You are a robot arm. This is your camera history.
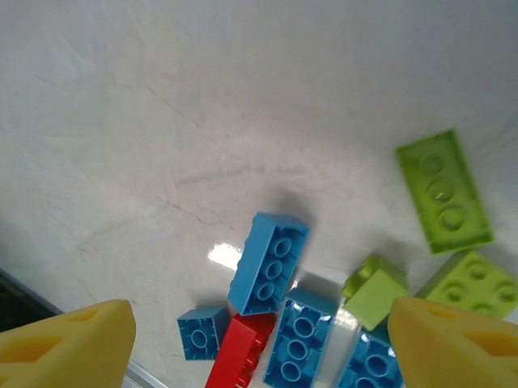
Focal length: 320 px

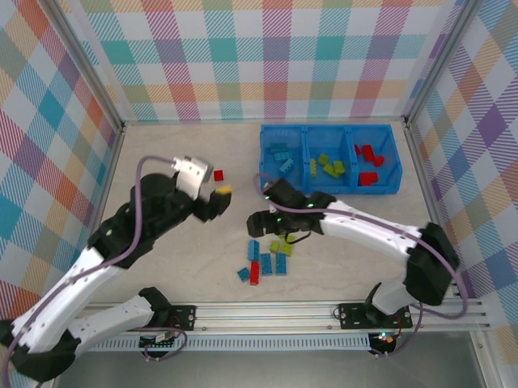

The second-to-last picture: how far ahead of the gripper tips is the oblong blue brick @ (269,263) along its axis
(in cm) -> 9.1
